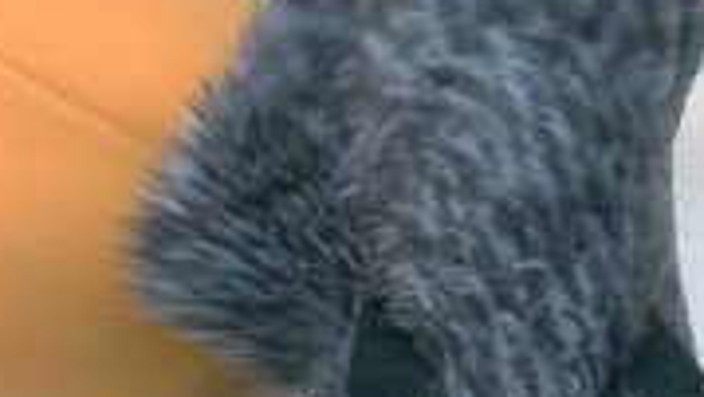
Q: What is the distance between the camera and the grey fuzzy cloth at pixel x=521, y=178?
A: 0.08 m from the camera.
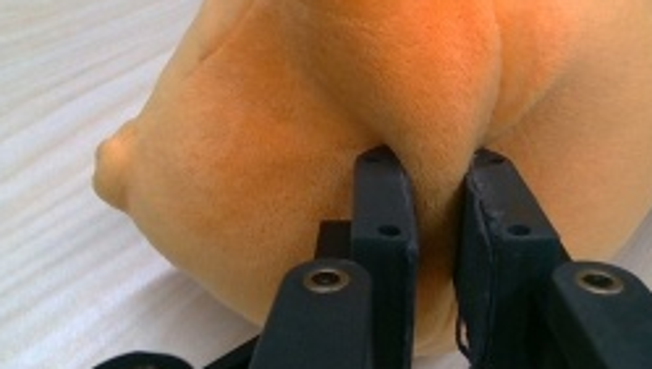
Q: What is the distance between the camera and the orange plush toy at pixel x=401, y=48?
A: 0.09 m from the camera.
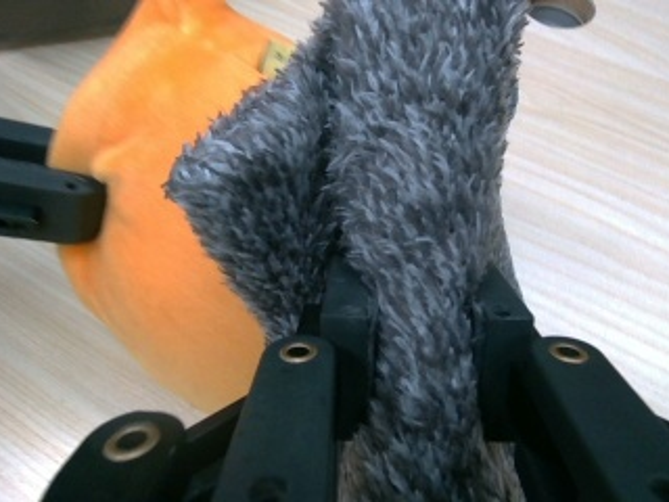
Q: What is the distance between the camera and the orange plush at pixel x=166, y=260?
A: 0.13 m from the camera.
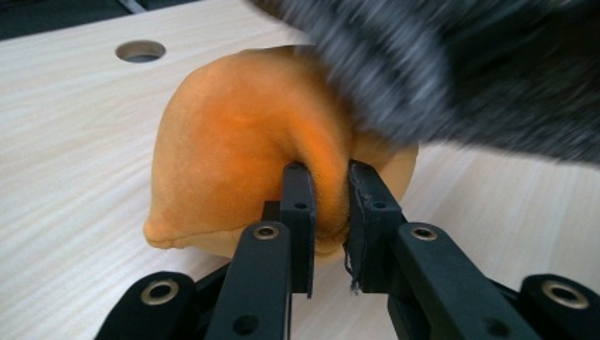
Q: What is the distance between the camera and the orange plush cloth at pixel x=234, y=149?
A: 0.10 m from the camera.
